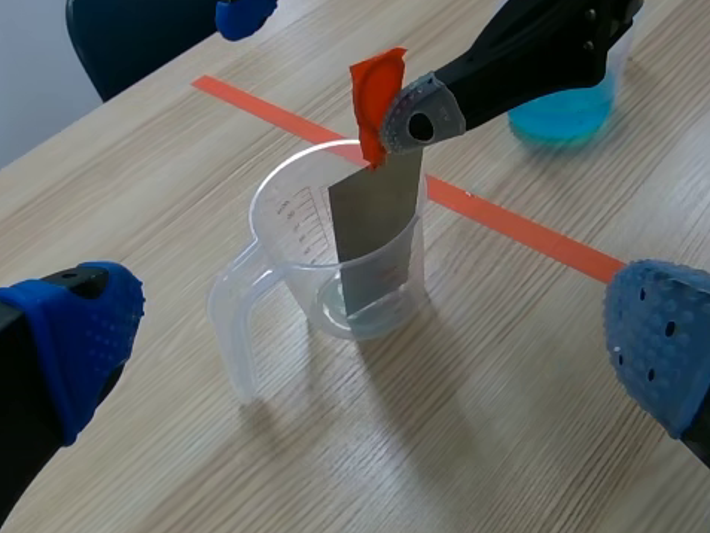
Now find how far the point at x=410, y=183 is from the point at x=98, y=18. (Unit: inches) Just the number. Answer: 20.4
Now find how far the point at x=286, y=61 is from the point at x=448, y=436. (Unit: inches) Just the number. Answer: 16.3
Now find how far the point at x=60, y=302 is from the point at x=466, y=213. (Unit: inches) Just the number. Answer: 13.3
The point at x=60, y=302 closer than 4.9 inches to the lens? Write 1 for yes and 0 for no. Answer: 1
